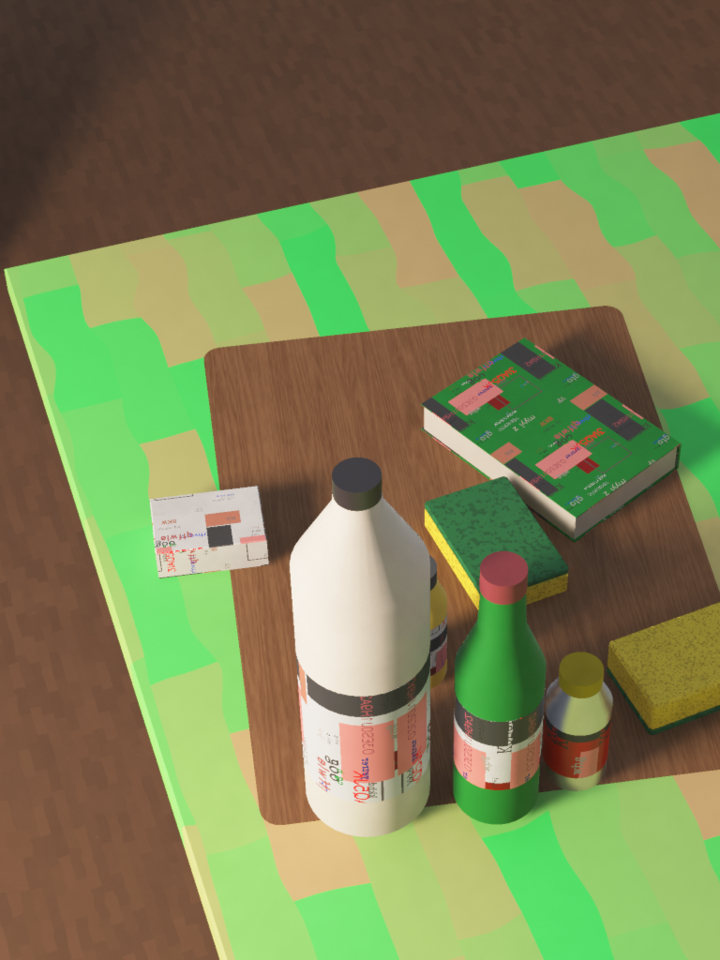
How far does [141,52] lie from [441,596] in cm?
250.0

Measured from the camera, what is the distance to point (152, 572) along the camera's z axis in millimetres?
1596

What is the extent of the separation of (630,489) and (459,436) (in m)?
0.145

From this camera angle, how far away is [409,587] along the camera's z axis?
49.52 inches

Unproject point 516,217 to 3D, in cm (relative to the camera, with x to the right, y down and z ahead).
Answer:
(14.5, -24.3, 189.7)

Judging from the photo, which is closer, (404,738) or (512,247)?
(404,738)

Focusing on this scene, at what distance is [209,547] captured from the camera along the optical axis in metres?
1.573

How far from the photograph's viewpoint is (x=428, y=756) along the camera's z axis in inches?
55.39

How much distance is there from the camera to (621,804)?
143.0 centimetres

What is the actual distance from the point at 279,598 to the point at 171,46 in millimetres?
2386

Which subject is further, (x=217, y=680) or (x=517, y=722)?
(x=217, y=680)

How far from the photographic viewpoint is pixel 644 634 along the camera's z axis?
1.495 metres

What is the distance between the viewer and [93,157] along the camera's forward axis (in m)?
3.533

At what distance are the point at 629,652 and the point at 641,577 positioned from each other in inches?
4.36

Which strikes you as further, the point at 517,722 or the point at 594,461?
the point at 594,461

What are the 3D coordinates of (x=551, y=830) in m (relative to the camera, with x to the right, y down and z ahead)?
(0.133, 0.242, 1.417)

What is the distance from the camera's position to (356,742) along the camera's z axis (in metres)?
1.340
